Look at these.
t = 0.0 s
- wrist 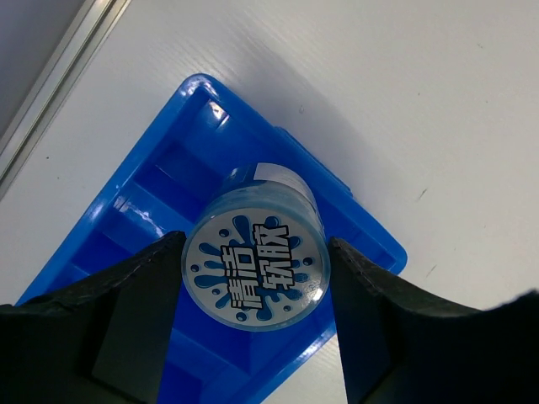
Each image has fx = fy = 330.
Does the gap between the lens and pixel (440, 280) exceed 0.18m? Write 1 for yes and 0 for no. 1
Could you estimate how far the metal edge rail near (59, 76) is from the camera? about 0.269m
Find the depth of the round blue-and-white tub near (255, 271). about 0.139m
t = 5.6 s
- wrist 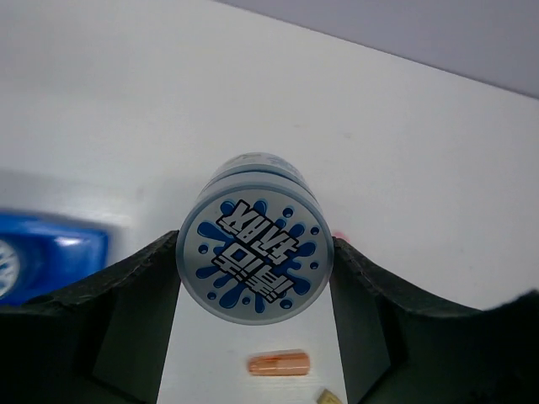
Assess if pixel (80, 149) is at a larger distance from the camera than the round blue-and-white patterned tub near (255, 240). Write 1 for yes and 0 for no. 1
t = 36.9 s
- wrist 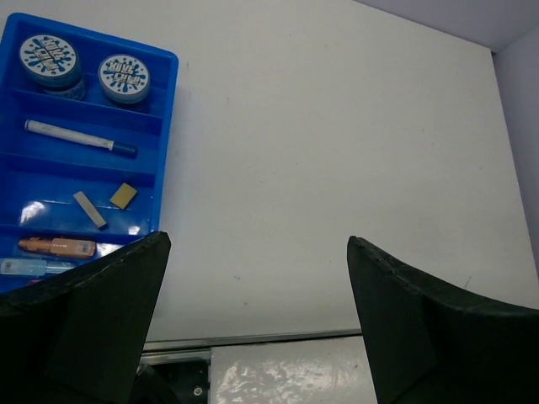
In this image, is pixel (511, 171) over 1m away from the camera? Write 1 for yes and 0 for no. 0
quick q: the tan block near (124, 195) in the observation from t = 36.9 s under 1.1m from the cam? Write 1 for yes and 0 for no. 1
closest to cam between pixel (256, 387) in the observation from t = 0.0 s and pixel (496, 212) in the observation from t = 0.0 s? pixel (256, 387) in the observation from t = 0.0 s
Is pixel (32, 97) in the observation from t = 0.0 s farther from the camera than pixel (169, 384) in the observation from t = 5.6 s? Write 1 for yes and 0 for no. 0
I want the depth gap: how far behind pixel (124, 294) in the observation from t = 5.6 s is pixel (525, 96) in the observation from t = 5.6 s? about 0.523m
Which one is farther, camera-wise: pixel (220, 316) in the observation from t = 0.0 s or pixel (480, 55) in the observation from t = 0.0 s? pixel (480, 55) in the observation from t = 0.0 s
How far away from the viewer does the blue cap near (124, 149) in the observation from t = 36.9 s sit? about 0.465m
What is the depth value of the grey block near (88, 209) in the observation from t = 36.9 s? about 0.424m
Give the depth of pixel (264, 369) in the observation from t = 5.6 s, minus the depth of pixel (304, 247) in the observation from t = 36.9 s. -0.123m
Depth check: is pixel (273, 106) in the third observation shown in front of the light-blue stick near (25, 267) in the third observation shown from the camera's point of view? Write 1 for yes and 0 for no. 0
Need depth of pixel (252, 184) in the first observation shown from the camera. about 0.147m
